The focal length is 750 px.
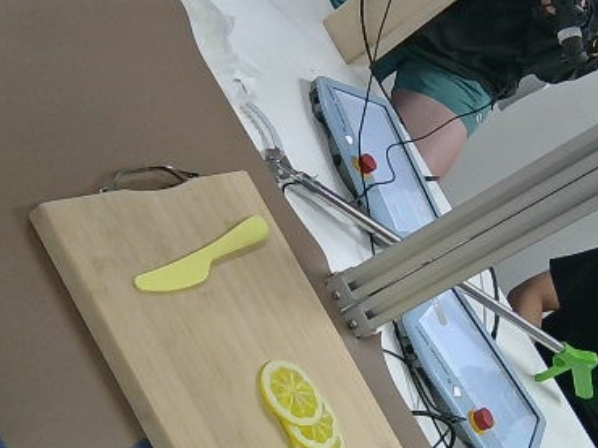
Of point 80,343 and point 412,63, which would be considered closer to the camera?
point 80,343

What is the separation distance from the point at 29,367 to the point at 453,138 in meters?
1.255

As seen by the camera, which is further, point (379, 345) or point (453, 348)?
point (453, 348)

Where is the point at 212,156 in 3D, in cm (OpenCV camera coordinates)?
(-8.0, -6.3, 70.8)

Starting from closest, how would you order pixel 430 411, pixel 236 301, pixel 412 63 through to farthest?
1. pixel 236 301
2. pixel 430 411
3. pixel 412 63

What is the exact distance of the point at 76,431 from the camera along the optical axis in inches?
18.04

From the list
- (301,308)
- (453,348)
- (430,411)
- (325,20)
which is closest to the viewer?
(301,308)

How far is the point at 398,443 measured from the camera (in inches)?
26.25

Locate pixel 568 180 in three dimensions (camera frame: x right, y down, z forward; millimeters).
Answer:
(221, -36, 601)

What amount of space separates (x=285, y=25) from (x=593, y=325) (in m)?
0.945

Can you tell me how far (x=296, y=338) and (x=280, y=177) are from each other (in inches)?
14.53

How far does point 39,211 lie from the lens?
50.7cm

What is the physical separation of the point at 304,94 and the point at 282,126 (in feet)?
0.425

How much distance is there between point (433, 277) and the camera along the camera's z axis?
673mm

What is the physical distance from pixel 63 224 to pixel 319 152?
0.629 metres

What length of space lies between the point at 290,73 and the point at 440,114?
519 millimetres

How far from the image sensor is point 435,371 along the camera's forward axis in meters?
0.984

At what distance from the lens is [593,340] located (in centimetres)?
160.4

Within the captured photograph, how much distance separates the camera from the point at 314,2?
4.547 ft

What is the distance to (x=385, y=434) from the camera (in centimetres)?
65.9

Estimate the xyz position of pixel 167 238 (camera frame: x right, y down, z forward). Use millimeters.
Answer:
(-99, 11, 577)

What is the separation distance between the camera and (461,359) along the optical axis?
3.477 ft
